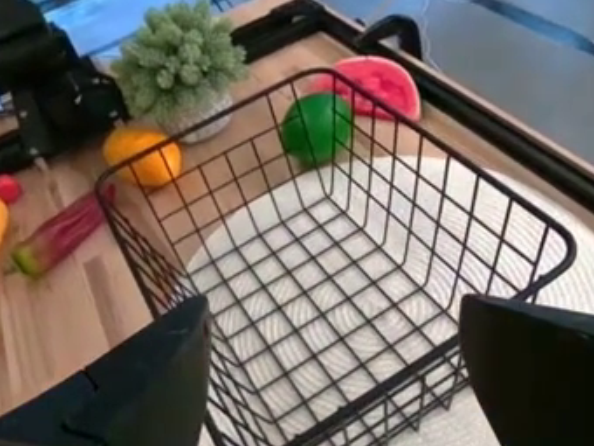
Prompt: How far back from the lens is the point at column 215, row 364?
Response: Approx. 447 millimetres.

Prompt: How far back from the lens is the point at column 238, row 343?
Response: Approx. 458 millimetres.

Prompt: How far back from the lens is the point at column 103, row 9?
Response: Approx. 3313 millimetres.

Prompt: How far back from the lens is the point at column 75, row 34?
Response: Approx. 3153 millimetres.

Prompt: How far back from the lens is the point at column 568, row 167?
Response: Approx. 503 millimetres.

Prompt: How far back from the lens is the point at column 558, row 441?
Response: Approx. 76 millimetres.

